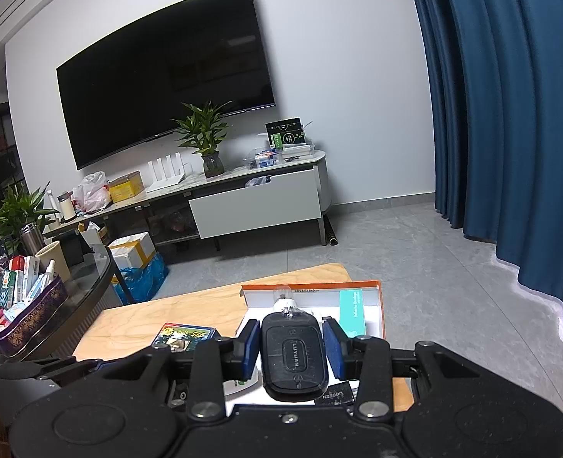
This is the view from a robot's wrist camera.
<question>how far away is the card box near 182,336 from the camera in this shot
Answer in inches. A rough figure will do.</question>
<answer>About 8in.</answer>
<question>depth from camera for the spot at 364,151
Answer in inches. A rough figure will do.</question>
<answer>About 61in from the camera.</answer>
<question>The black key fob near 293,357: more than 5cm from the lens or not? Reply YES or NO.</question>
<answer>YES.</answer>
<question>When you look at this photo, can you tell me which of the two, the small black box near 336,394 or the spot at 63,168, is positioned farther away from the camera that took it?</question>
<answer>Probably the spot at 63,168.</answer>
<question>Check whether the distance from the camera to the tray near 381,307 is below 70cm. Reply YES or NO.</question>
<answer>YES.</answer>
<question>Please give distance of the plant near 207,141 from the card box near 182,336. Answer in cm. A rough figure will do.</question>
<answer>The distance is about 128cm.</answer>
